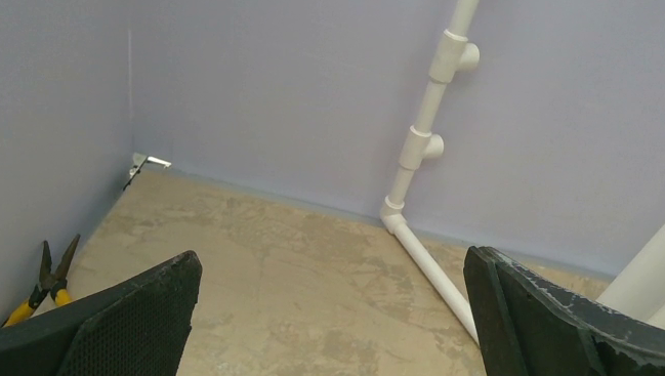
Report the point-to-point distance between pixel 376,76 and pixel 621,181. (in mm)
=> I'd say 440 millimetres.
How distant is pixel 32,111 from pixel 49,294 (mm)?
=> 209 millimetres or so.
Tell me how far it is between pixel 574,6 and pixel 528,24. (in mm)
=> About 59 millimetres apart.
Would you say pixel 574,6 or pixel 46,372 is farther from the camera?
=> Pixel 574,6 is deeper.
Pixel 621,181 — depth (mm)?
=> The camera is 683 millimetres from pixel 621,181.
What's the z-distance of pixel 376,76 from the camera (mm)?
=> Somewhere near 616 millimetres.
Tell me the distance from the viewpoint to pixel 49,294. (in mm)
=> That's 522 millimetres.
